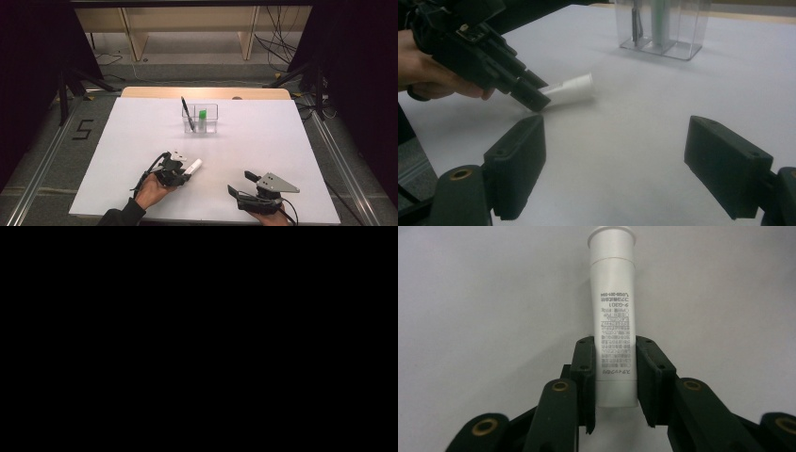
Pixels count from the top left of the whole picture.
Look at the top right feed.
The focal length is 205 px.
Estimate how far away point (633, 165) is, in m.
0.183
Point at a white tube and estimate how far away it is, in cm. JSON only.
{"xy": [572, 87], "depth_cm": 24.0}
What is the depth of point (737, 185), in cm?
6.9
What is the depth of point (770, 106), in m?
0.210
